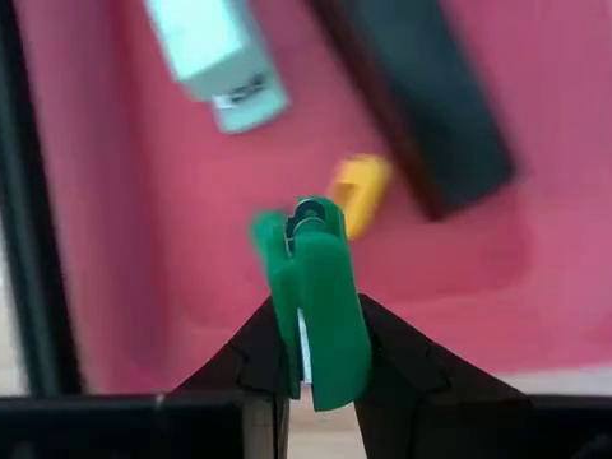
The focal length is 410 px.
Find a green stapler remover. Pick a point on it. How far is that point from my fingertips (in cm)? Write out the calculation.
Where the fingertips would meet: at (314, 306), depth ≈ 11.0 cm
Green stapler remover: at (311, 300), depth ≈ 6.6 cm
Forward = object depth - fingertip depth = 6.6 - 11.0 = -4.4 cm
Right of the fingertips ≈ -0.4 cm
Down from the fingertips ≈ -0.8 cm
Total distance = √(forward² + right² + down²) = √((-4.4)² + (-0.4)² + (-0.8)²) = 4.5 cm
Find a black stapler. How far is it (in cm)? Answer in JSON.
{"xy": [413, 102], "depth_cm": 13.9}
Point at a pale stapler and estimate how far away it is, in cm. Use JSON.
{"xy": [216, 58], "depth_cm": 14.5}
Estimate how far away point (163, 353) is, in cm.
21.0
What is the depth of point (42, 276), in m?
0.214
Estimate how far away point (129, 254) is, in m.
0.192
